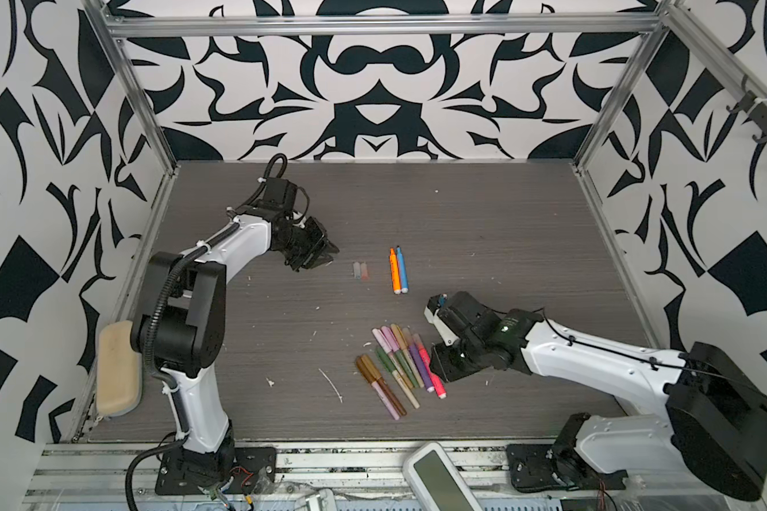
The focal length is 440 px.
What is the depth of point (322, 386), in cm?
85.2
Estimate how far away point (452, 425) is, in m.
0.805
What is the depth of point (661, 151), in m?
0.961
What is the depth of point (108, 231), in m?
0.995
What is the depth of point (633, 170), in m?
1.061
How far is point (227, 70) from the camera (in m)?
1.056
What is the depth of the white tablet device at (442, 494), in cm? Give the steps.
Actual size ≈ 8.0 cm
Opposite edges: (421, 508), (463, 479)
Apparent size = √((463 − 421)² + (508 − 479)²) = 51 px
Depth = focal length × actual size / apparent size = 440 × 8.0 / 51 = 69.0 cm
